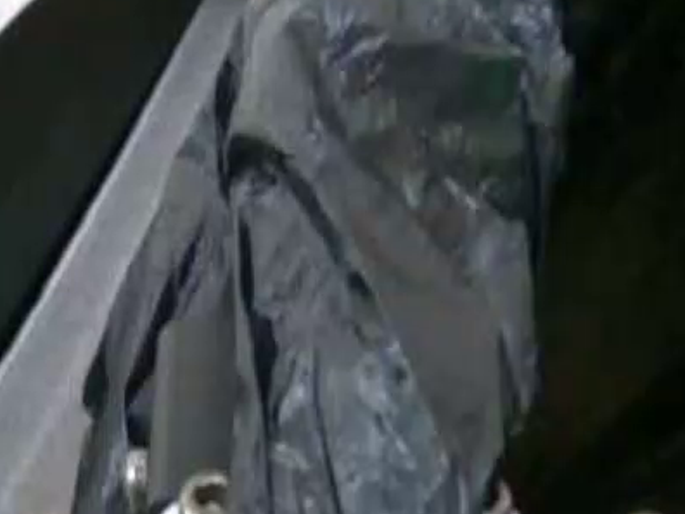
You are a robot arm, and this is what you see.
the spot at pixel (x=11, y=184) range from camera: 47.6 centimeters
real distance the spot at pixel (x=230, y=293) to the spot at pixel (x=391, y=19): 3.5 centimeters
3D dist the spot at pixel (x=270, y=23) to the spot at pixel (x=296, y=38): 0.7 centimeters
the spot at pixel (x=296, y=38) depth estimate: 11.5 centimeters
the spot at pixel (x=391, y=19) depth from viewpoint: 11.6 centimeters
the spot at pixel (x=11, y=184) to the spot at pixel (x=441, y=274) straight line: 42.8 centimeters
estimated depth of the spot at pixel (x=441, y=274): 10.2 centimeters
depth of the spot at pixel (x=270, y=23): 12.0 centimeters
